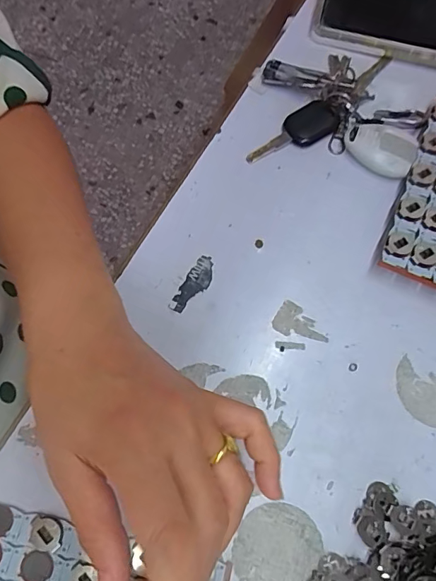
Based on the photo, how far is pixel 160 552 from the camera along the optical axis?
0.490 feet

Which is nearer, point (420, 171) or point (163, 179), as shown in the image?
point (420, 171)

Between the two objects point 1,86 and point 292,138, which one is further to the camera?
point 292,138

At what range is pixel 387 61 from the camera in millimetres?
385

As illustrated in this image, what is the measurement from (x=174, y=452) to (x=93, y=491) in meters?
0.044

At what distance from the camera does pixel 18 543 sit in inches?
9.41

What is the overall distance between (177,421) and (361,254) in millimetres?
199

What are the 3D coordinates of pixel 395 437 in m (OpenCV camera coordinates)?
(0.113, 0.095, 0.284)

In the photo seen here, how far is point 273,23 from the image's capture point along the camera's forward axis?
0.741m

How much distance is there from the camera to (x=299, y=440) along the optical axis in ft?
0.911

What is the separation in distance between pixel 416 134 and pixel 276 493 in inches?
10.92

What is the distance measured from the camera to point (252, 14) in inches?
54.92

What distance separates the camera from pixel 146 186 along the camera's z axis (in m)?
1.196

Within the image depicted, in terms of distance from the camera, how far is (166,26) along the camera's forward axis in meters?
1.402

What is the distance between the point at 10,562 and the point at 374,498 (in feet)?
0.716

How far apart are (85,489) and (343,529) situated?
16.3 cm

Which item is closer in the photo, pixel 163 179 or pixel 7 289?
pixel 7 289

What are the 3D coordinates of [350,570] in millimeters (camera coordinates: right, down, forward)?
(77, 165, 252)

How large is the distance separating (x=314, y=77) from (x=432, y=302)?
0.194 metres

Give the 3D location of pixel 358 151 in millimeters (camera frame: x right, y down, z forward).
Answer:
(104, -101, 345)

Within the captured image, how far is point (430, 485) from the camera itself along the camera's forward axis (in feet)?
0.903

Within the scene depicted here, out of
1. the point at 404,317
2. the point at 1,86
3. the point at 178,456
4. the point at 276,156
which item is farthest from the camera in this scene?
the point at 276,156

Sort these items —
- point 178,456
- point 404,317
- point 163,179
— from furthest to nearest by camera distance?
point 163,179
point 404,317
point 178,456
